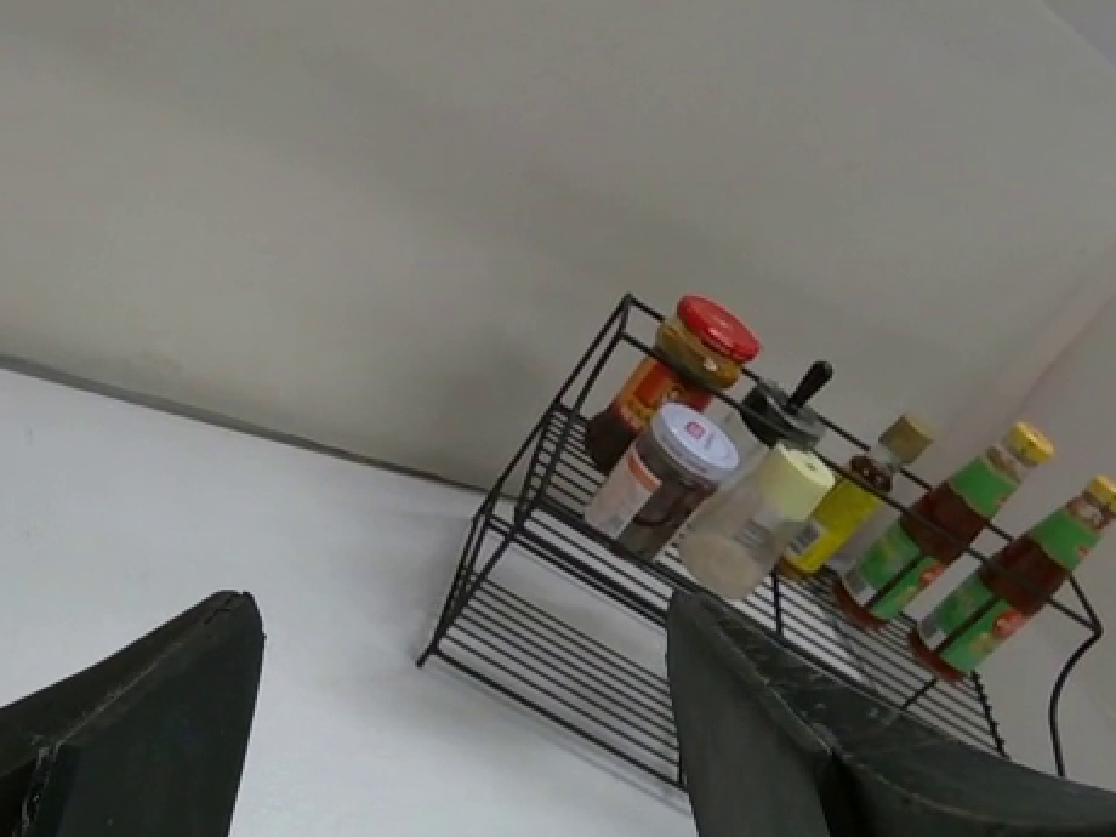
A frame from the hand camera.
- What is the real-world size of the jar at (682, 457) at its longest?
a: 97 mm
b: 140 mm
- a
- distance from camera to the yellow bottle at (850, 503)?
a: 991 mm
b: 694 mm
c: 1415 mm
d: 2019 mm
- b
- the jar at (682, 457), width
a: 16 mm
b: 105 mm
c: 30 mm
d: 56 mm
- d
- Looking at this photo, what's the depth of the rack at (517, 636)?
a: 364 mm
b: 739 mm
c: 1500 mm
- b
